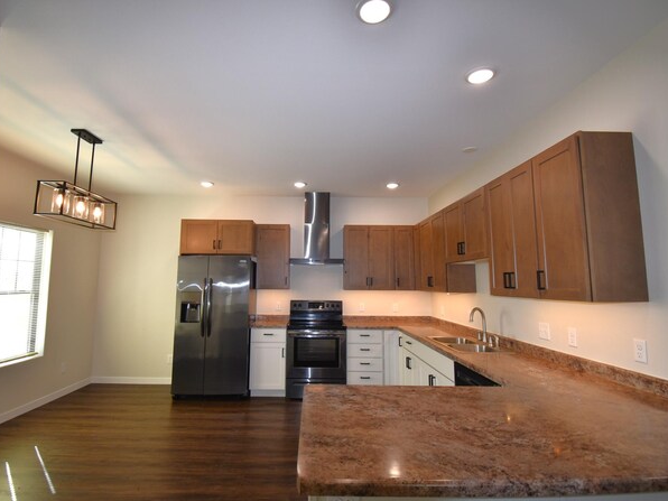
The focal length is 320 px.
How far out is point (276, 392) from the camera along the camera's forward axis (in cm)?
425

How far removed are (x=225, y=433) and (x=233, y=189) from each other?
2.97 meters

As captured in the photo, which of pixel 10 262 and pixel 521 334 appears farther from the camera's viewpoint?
pixel 10 262

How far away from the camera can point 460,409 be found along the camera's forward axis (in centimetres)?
139

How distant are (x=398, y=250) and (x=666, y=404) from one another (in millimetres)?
3244

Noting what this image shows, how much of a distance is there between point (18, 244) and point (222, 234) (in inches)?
83.9

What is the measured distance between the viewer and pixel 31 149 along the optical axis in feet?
10.5

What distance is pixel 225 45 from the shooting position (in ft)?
5.81

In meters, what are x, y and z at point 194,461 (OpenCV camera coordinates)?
(-1.15, 1.74, 2.67)

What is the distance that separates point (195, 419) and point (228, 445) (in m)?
0.77

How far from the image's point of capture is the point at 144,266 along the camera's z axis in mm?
4755

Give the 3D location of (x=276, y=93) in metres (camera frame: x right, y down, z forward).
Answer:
(-0.40, -1.08, 2.22)

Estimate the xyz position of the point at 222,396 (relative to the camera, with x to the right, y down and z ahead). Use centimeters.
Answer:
(-143, 187, 415)

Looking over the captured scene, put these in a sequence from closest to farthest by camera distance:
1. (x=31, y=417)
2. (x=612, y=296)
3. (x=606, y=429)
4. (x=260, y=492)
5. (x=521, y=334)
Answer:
(x=606, y=429)
(x=612, y=296)
(x=260, y=492)
(x=521, y=334)
(x=31, y=417)

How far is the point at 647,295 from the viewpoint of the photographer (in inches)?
67.1

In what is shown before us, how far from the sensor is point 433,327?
4300 mm

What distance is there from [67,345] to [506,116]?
5.51m

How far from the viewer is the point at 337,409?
1375 millimetres

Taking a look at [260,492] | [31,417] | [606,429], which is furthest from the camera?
[31,417]

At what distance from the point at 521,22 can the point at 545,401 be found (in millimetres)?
1840

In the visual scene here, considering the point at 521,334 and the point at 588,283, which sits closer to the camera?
the point at 588,283

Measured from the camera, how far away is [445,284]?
3464 millimetres

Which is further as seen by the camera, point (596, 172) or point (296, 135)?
point (296, 135)
